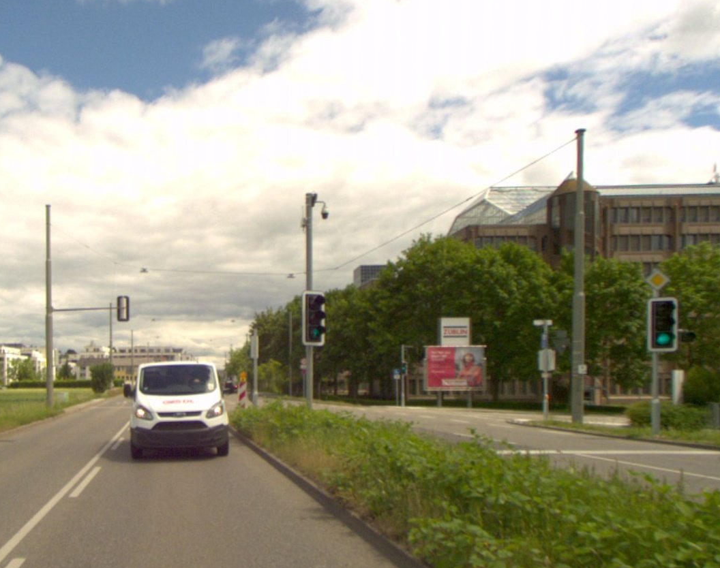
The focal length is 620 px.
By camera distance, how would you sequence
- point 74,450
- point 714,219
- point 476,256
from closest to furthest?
1. point 74,450
2. point 476,256
3. point 714,219

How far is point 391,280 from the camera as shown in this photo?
61207 millimetres

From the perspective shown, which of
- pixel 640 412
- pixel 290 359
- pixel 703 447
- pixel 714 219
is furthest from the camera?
pixel 714 219

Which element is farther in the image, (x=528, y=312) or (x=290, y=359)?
(x=290, y=359)

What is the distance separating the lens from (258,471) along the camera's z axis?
413 inches

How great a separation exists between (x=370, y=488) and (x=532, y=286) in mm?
44797

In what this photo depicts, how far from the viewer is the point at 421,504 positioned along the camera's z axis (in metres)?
5.74

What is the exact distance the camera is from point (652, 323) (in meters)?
18.7

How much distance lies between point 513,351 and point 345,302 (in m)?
16.4

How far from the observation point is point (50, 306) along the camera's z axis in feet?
96.5

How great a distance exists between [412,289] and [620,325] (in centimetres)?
1519

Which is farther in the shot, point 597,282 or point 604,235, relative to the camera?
point 604,235

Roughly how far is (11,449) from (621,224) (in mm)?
75825

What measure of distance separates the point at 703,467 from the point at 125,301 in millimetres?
25884

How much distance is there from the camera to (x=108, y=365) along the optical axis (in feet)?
194

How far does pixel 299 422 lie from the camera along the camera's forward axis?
13.1 m

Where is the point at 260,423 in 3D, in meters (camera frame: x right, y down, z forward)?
(-2.42, 3.33, 14.69)

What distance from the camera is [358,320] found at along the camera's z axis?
60496 mm

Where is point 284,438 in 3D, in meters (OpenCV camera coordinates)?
(-1.55, 3.13, 12.57)

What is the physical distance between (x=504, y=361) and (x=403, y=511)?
4714 cm

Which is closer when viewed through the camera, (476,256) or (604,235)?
(476,256)

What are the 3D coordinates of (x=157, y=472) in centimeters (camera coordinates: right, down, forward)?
(-356, 330, 1026)

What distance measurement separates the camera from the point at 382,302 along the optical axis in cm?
5674
